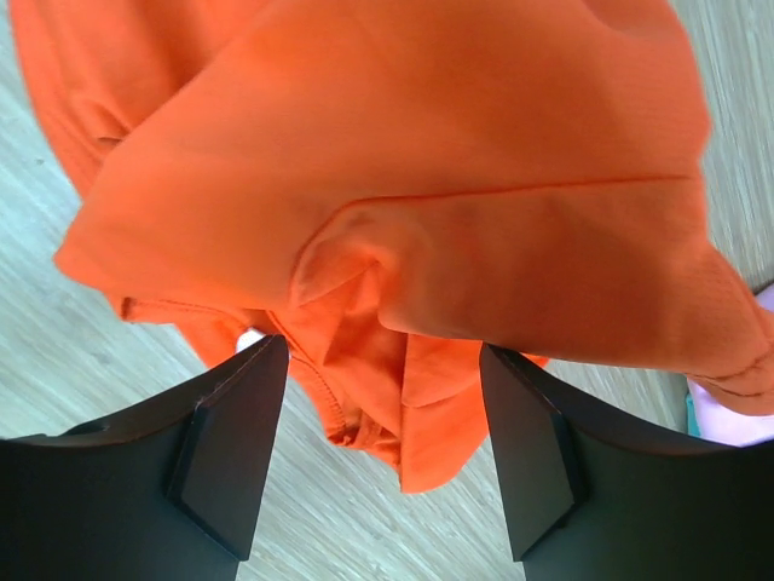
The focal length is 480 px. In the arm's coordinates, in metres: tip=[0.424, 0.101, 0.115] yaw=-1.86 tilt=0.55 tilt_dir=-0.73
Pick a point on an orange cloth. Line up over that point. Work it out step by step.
Orange cloth: at (360, 178)
Going straight down, the gripper lands at: (346, 281)
Error right in the picture: about -0.003 m
Error up in the picture: about 0.050 m
Picture right, in the arm's axes = (cos(yaw), sin(yaw)) = (cos(-1.86), sin(-1.86)) = (-0.285, -0.958)
Picture up, in the arm's axes = (-sin(yaw), cos(yaw)) = (0.958, -0.285)
Move = error right * picture right + error up * picture up = -0.003 * (-0.285, -0.958) + 0.050 * (0.958, -0.285) = (0.049, -0.011) m
New position = tip + move = (0.424, 0.101) + (0.049, -0.011) = (0.473, 0.090) m
Distance to move = sqrt(0.049^2 + (-0.011)^2) = 0.050 m
Lined up before the move (within 0.02 m)? 0.050 >= 0.02, so no
